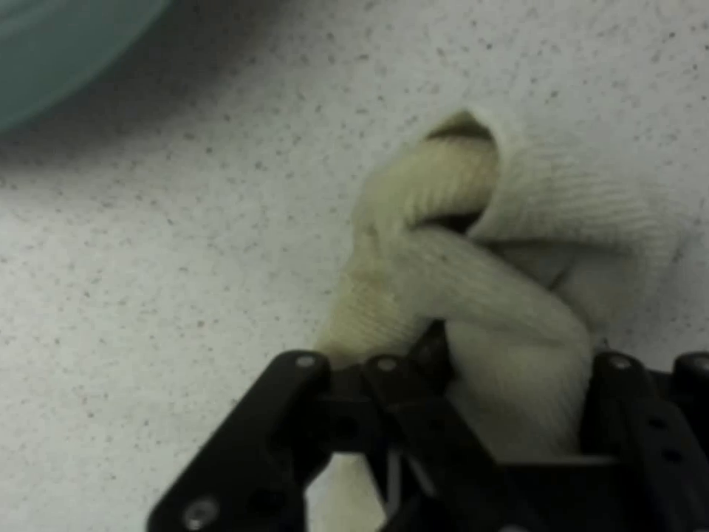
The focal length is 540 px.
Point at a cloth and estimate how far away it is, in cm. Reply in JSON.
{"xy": [559, 253], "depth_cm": 13.8}
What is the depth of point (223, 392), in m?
0.197
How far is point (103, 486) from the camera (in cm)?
22.4
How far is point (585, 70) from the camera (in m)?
0.139
